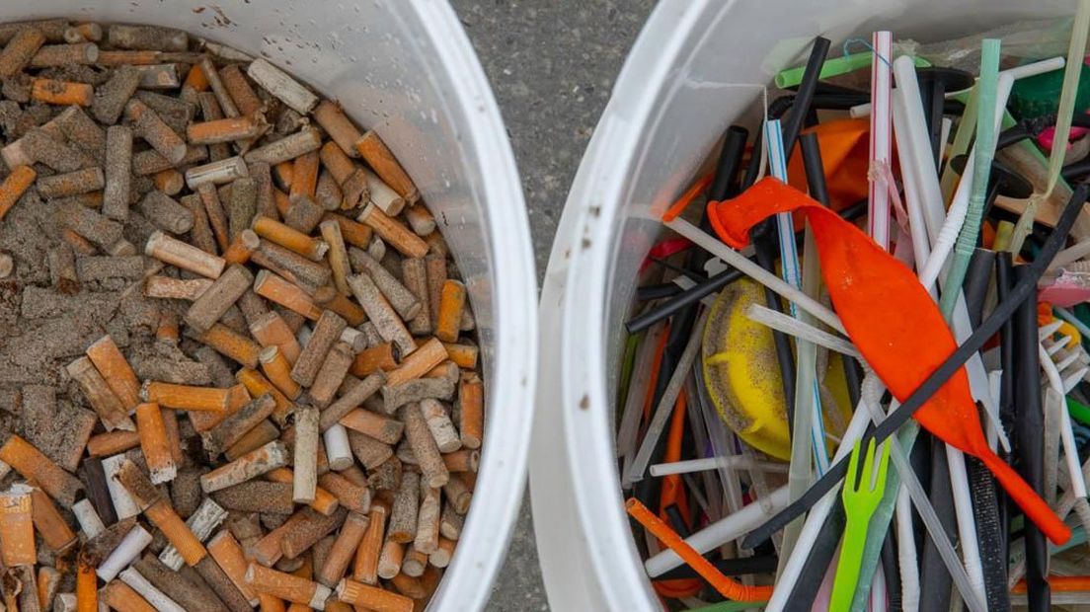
Operator: From the cigarette butt with orange filter at pixel x=160, y=512, how far is the green plastic fork at pixel x=858, y=520? Tell me briefly.
Robot: Close to 190 mm.
Operator: camera to the cigarette butt with orange filter at pixel x=160, y=512 distance pls
Tell me briefly.
Robot: Around 433 mm.
Operator: Which has the larger distance to the camera, the green plastic fork at pixel x=858, y=520 or the cigarette butt at pixel x=305, y=454? Tell me briefly.
Robot: The cigarette butt is further.
Operator: Check which of the plastic straw at pixel x=978, y=171 and the surface at x=602, y=38 is farther from the camera. Tell me briefly.
Robot: The surface at x=602, y=38, it's more distant.
